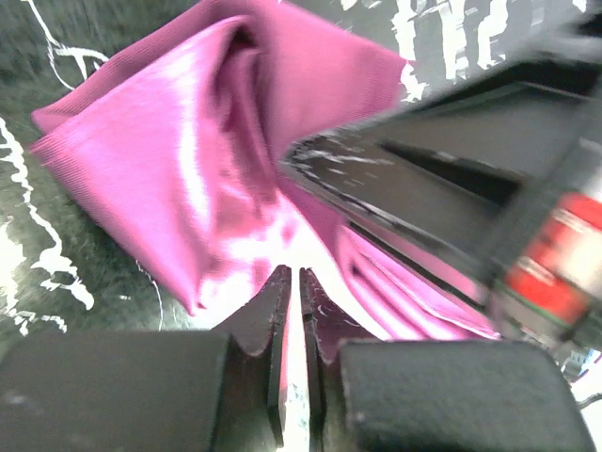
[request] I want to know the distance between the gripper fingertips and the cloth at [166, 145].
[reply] The cloth at [166, 145] is 7 centimetres away.
